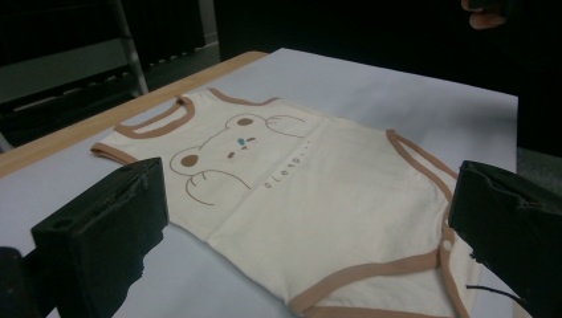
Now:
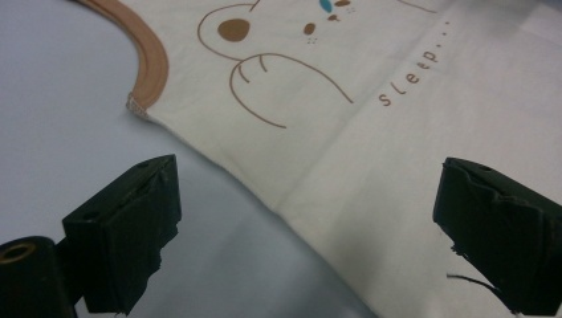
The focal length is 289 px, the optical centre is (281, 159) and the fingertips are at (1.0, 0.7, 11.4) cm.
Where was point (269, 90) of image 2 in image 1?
[206, 188]
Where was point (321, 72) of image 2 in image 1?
[235, 176]
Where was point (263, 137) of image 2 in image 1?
[201, 210]
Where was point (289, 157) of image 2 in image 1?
[214, 217]
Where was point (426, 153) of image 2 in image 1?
[286, 208]
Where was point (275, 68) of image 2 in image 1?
[210, 177]
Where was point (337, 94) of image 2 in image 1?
[242, 186]
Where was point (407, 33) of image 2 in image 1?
[285, 150]
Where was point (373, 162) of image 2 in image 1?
[257, 215]
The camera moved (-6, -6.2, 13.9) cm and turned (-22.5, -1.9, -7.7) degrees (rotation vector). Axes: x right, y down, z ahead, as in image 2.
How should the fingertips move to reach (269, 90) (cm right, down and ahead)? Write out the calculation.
Same point in image 1: (206, 188)
Lens distortion: small
With the camera's turn undone = (206, 188) rotated by (22.5, 1.9, 7.7) degrees = (218, 62)
Shift in x = 218 - 269 = -51 px
Pixels from centre = 218 - 281 = -63 px
Depth = (focal length * move right - pixels from centre * move ahead) / shift = (289 * (-6) - (-63) * 13.9) / (-51) = (-1734 - (-875.7)) / (-51) = -858.3 / (-51) = 16.8 cm
Right of the camera = (x - centre x) * depth / focal length = (269 - 281) * 16.8 / 289 = -0.7 cm
Down from the camera = (y - centre y) * depth / focal length = (90 - 159) * 16.8 / 289 = -4.0 cm
From the fingertips = (right, down, depth) - fingertips = (-0.7, -4.0, 16.8) - (1.0, 0.7, 11.4) = (-1.7, -4.7, 5.4) cm
Between the fingers? no
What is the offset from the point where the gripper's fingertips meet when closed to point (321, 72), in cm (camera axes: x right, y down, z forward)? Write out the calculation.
Same point in image 1: (235, 176)
Lens distortion: small
With the camera's turn undone = (235, 176) rotated by (22.5, 1.9, 7.7) degrees = (248, 53)
Shift in x = 248 - 321 = -73 px
Pixels from centre = 248 - 281 = -33 px
Depth = (focal length * move right - pixels from centre * move ahead) / shift = (289 * (-6) - (-33) * 13.9) / (-73) = (-1734 - (-458.7)) / (-73) = -1275.3 / (-73) = 17.5 cm
Right of the camera = (x - centre x) * depth / focal length = (321 - 281) * 17.5 / 289 = 2.4 cm
Down from the camera = (y - centre y) * depth / focal length = (72 - 159) * 17.5 / 289 = -5.3 cm
From the fingertips = (right, down, depth) - fingertips = (2.4, -5.3, 17.5) - (1.0, 0.7, 11.4) = (1.4, -6.0, 6.1) cm
Between the fingers? no
